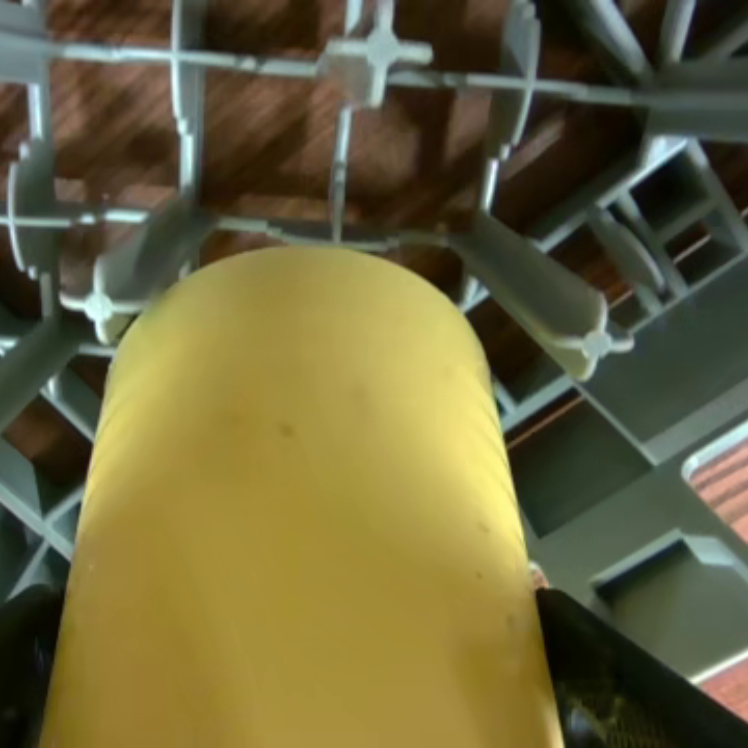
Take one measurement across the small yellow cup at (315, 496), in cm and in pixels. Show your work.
Real size ≈ 5.9 cm
Edges: (88, 496), (514, 496)
Size in pixels = 514 - 88 = 426 px
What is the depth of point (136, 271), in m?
0.106
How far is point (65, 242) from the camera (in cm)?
18.2
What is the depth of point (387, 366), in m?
0.094
